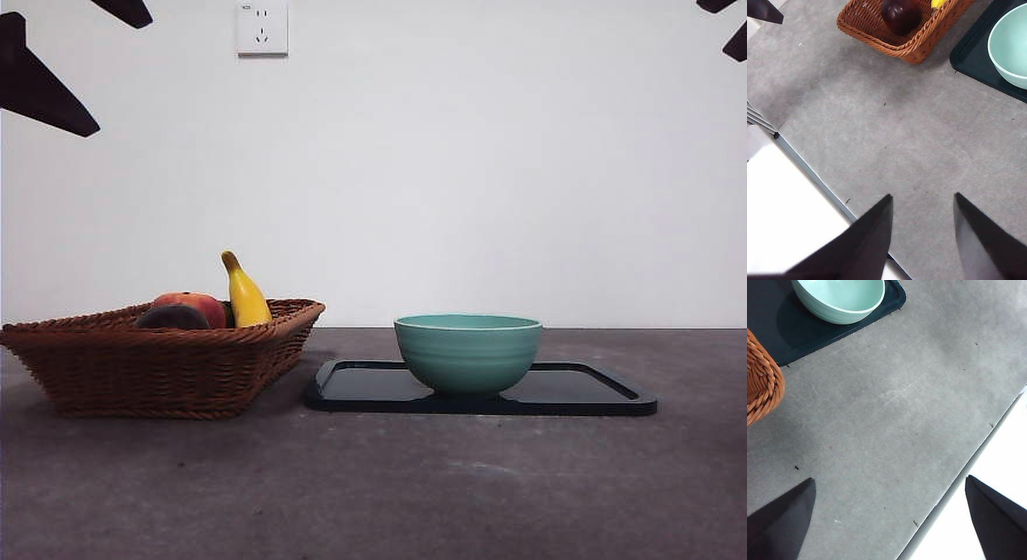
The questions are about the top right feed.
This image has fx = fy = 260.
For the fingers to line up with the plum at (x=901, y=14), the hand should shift 1.3 inches to the left.
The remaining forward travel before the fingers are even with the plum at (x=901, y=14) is 14.6 inches.
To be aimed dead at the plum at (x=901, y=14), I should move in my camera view up.
